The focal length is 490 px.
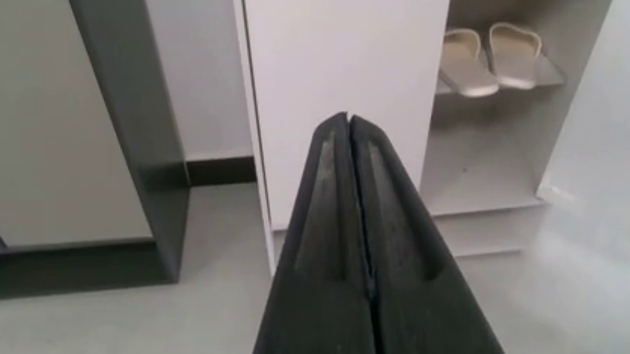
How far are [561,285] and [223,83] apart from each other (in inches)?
32.27

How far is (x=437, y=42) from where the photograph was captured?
0.697 m

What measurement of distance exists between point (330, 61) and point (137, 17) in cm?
39.4

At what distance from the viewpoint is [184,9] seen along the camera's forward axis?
0.951 metres

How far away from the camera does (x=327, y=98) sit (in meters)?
0.746

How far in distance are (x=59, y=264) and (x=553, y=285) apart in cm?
101.1

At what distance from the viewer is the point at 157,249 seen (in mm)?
1015

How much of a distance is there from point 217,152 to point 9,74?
0.570m

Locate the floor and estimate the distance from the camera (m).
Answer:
[130, 342], 0.966 m

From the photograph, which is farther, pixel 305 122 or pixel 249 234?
pixel 249 234

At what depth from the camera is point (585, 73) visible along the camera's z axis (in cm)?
78.7

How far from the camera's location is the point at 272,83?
2.352ft

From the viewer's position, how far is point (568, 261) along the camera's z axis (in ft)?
3.499

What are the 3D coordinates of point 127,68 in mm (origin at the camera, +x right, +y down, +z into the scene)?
(-304, -175, 792)

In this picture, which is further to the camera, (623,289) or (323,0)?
(623,289)

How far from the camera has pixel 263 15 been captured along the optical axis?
0.643 m

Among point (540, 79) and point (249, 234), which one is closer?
point (540, 79)

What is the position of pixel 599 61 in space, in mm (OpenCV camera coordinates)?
(436, -179, 762)
